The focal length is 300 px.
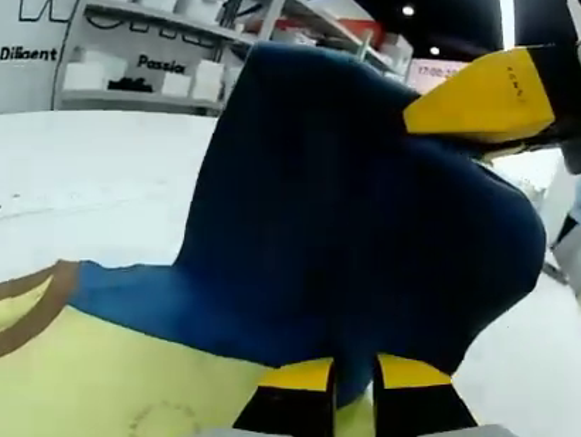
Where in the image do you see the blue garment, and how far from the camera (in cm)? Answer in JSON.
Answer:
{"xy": [349, 224], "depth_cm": 11.0}

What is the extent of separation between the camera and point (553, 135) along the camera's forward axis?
71 mm

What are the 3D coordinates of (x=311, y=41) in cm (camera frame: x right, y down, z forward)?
(12.2, -174.8, 262.6)

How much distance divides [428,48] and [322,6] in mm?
2605

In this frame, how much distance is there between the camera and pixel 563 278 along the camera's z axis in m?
0.423

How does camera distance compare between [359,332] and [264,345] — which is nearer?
[359,332]

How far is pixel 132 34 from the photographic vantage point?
1875 mm

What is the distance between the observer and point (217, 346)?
154 mm

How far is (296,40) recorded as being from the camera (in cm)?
248.2

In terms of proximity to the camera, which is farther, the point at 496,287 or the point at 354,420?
the point at 354,420

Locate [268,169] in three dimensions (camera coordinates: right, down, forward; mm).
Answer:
(-9, -19, 116)

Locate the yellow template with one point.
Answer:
(65,407)

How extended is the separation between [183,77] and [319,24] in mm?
1669

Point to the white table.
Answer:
[24, 189]

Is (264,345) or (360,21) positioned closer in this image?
(264,345)

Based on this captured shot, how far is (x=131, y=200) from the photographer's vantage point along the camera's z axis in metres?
0.299

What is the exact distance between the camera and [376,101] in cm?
9.1

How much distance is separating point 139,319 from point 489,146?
19.3 centimetres

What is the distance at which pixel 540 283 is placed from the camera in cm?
39.5

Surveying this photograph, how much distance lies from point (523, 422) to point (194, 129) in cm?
82.6
